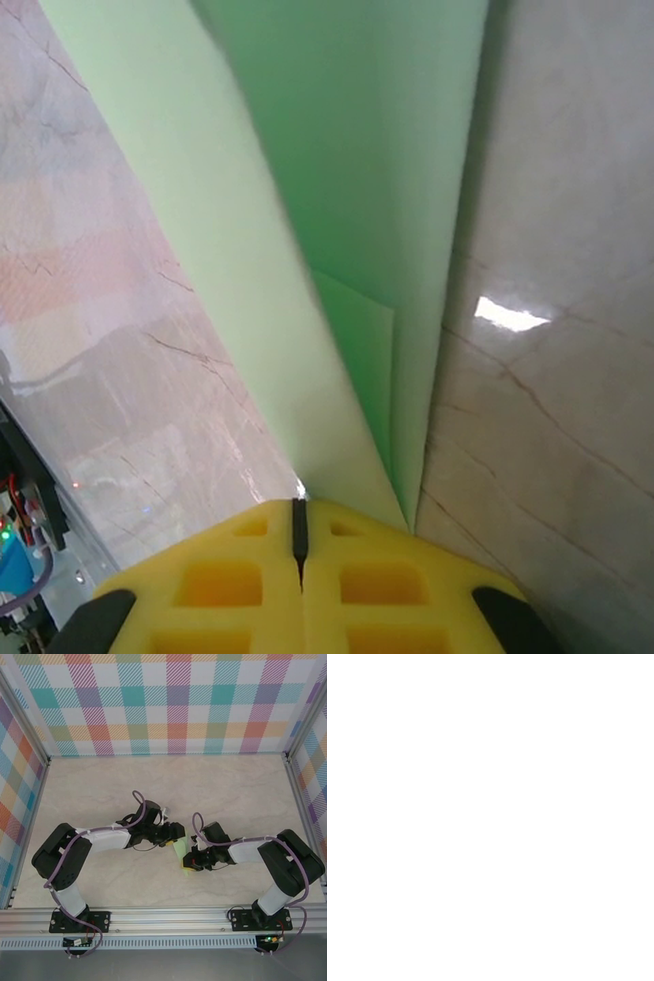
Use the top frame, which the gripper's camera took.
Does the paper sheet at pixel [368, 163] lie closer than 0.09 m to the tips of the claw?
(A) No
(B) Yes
B
